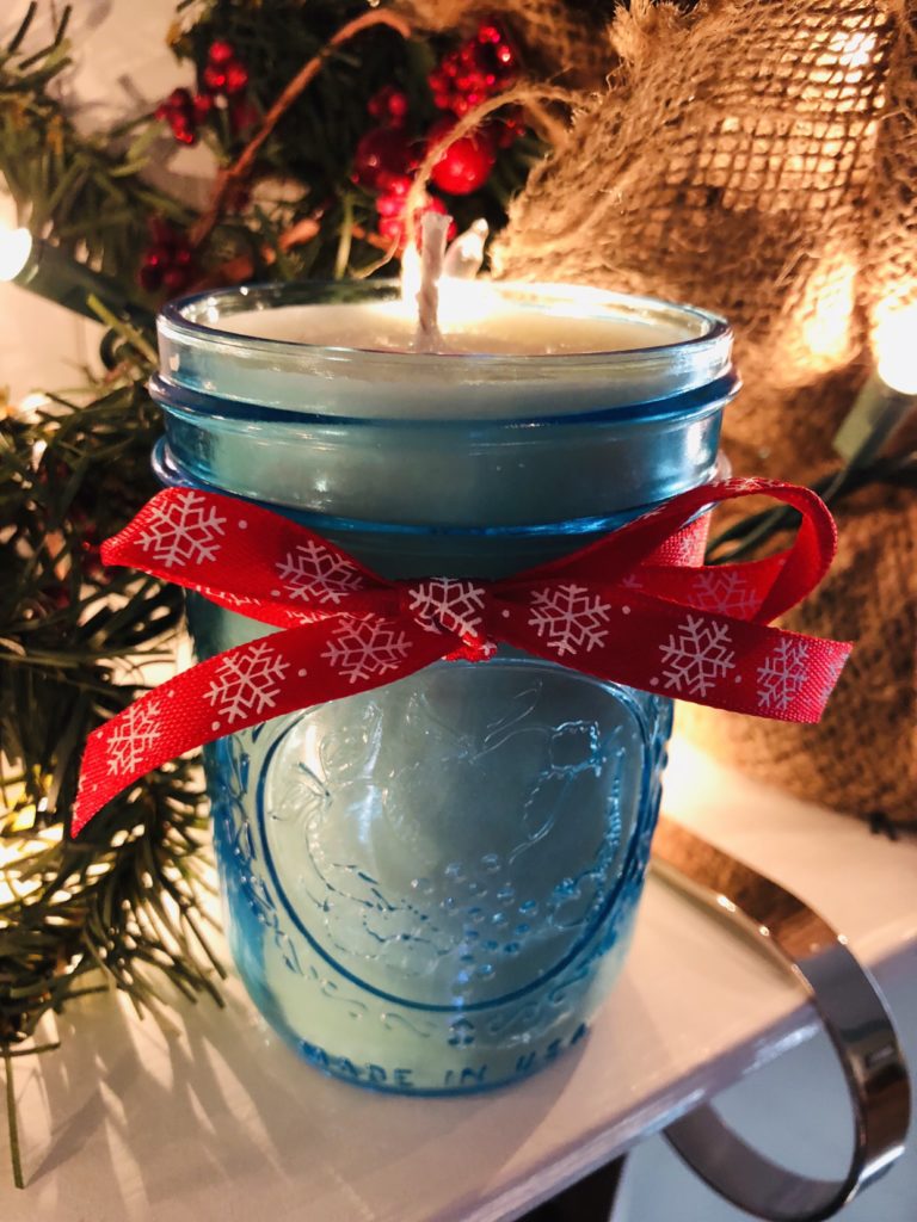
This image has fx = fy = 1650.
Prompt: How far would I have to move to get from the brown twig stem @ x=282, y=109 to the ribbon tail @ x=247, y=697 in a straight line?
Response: 108 millimeters

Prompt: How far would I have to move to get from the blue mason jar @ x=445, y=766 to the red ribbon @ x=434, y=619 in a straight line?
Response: 23 millimeters

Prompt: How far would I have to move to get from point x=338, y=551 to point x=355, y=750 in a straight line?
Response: 27 millimeters

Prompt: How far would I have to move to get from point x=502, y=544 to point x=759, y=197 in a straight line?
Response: 77 millimeters

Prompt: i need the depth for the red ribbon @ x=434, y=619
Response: 181 millimeters

